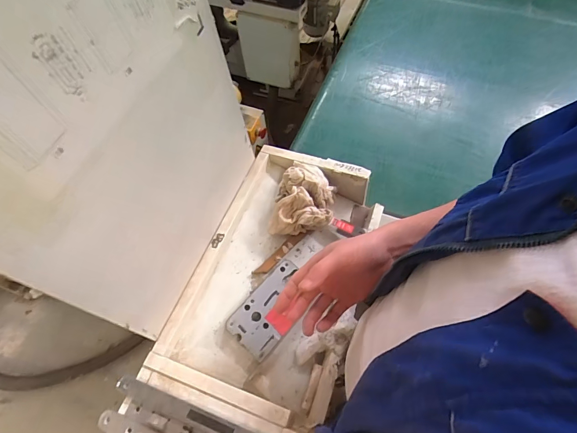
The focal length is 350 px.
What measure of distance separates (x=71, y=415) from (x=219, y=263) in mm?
1548

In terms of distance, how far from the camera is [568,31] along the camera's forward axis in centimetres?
99.7

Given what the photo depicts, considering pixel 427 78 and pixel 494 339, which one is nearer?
pixel 494 339

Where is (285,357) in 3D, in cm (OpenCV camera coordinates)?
(-0.4, 21.1, 54.0)

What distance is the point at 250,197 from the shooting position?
1.998 feet

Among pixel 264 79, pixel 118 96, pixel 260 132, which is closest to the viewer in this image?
pixel 118 96

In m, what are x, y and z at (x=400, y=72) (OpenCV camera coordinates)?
(0.349, -0.448, 1.052)

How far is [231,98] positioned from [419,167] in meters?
0.579

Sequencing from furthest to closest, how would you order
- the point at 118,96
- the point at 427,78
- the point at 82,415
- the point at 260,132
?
the point at 82,415 → the point at 260,132 → the point at 427,78 → the point at 118,96

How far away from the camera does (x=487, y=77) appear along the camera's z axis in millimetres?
1021

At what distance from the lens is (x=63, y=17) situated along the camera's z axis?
25.2 cm

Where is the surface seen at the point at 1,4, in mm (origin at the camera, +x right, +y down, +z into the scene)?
(-175, -130, 216)

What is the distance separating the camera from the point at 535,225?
0.763ft

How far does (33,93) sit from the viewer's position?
24.8 cm

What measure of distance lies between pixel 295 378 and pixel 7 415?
68.66 inches

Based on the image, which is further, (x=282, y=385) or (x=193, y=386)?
(x=282, y=385)

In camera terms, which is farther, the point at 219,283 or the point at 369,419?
the point at 219,283

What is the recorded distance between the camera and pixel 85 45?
0.272 meters

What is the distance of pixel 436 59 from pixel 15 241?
115.6 centimetres

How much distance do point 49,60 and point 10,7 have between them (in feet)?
0.121

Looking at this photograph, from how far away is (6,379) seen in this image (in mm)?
1654

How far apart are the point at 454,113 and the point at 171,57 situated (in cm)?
87.2

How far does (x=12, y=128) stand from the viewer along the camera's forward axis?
243 millimetres
